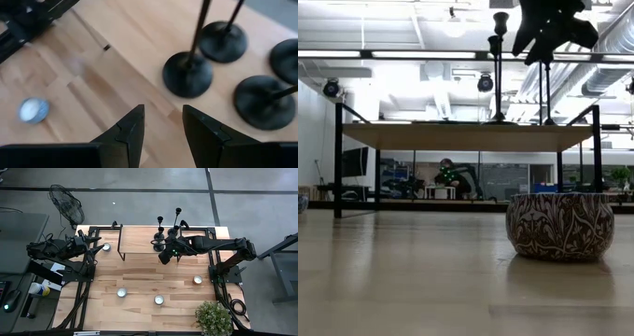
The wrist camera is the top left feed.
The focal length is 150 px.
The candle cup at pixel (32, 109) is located 38.9 centimeters from the end effector's fingertips.
